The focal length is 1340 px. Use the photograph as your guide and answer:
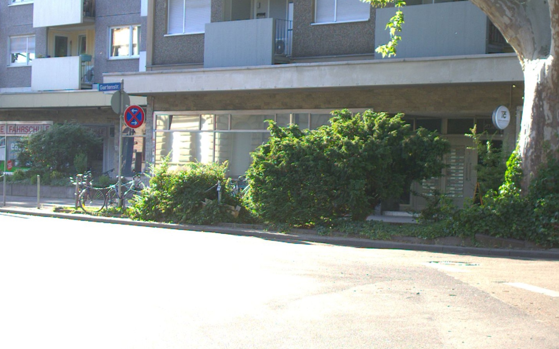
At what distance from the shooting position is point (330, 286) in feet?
52.7

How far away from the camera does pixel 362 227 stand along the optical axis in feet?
86.2

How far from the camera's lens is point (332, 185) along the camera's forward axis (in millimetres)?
27008

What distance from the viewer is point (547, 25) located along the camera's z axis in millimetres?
23823

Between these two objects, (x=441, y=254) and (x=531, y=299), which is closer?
(x=531, y=299)

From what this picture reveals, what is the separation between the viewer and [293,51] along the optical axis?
40859 mm

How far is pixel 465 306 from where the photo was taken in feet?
45.9

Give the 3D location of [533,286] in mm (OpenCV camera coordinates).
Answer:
(3077, 1344, 16267)

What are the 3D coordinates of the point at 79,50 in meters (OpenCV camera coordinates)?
(-8.89, -5.49, 59.23)

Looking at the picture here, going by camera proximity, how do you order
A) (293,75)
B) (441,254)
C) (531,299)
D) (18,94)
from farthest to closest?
(18,94) → (293,75) → (441,254) → (531,299)

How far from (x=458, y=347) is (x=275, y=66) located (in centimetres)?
2764

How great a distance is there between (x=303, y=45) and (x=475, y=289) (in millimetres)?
24188

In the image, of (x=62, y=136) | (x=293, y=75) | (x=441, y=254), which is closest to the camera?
(x=441, y=254)

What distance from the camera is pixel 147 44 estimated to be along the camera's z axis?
54262 mm

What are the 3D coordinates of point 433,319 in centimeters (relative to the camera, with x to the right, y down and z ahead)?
(149, 139, 1289)

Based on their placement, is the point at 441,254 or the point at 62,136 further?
the point at 62,136

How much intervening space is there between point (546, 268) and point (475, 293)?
4418 millimetres

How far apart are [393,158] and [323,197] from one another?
6.01 ft

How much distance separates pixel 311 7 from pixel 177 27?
627 centimetres

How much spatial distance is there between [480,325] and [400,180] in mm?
15240

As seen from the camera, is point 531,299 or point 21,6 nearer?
point 531,299

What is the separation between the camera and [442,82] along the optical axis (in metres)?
33.5

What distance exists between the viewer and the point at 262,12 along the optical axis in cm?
4245
